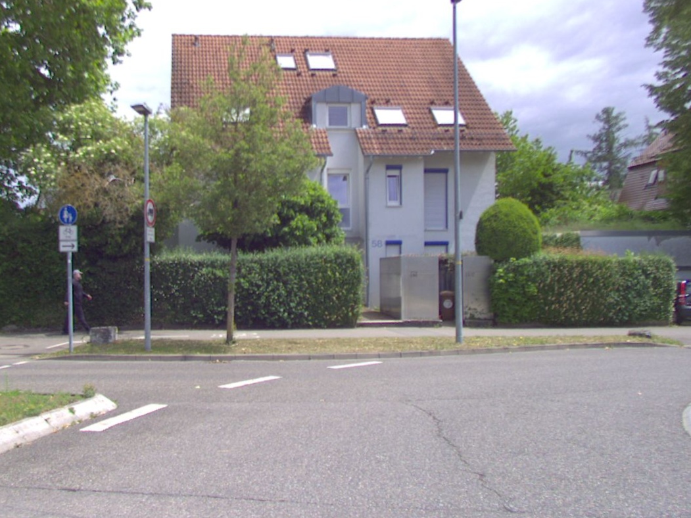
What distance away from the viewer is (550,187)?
4166cm

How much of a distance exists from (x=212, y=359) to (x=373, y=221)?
41.3 feet

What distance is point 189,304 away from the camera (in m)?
18.6

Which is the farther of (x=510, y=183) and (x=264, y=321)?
(x=510, y=183)

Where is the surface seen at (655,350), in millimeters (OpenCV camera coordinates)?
(7215, 2133, 16844)

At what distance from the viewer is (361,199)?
81.1ft

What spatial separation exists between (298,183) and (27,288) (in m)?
8.75

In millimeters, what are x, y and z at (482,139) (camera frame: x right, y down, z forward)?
(4971, -4332, 25702)

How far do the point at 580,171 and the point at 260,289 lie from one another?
30541 millimetres

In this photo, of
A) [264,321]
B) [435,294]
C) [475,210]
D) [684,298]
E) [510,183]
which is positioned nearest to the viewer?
[264,321]

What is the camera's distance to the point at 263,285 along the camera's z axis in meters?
18.8

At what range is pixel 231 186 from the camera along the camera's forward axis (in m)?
14.4

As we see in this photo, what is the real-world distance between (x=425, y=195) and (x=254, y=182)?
12779mm

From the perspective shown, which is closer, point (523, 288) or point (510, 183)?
point (523, 288)

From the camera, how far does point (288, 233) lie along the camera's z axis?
1961 centimetres

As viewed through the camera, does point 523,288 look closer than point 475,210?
Yes

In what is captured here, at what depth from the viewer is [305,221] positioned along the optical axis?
20138 mm

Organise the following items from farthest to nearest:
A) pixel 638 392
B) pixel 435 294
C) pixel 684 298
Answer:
pixel 684 298
pixel 435 294
pixel 638 392

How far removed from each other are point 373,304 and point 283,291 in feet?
20.6

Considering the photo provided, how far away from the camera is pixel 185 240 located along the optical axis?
2363 cm

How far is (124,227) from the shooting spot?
58.2 ft

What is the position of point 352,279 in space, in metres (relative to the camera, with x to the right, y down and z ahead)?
(0.17, 0.59, 19.51)

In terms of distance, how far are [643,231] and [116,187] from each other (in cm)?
2051
